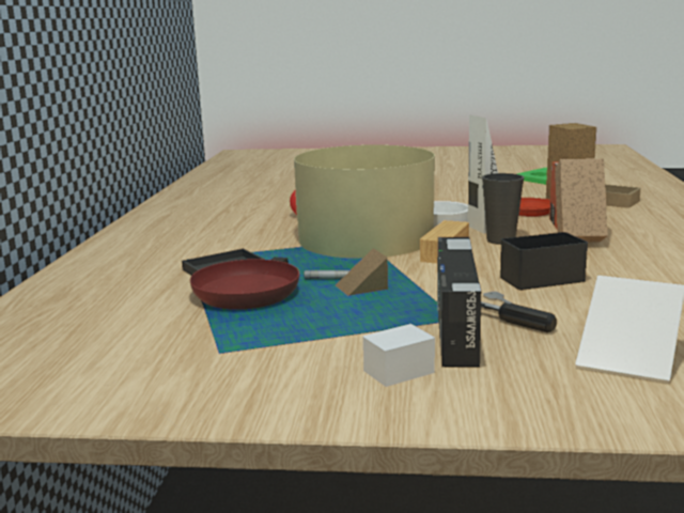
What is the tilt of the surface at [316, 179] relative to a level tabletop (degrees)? About 90°
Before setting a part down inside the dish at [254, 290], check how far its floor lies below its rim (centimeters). About 2 cm
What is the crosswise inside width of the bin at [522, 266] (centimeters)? About 6 cm
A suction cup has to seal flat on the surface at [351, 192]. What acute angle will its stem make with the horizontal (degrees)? About 0°
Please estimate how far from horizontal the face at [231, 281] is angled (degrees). About 1°
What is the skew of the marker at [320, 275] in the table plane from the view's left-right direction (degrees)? About 4°
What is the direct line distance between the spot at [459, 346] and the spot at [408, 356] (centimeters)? About 6 cm
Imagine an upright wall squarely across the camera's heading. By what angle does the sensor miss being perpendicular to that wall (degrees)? About 73°
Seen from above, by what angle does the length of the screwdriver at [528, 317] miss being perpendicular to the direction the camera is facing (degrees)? About 42°
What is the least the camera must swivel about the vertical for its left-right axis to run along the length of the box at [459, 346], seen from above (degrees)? About 85°
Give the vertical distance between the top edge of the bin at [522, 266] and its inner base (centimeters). About 5 cm
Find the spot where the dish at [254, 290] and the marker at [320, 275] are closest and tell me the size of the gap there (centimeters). About 2 cm
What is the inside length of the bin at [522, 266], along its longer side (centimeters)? About 10 cm
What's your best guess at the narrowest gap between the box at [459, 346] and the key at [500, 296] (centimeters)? About 2 cm
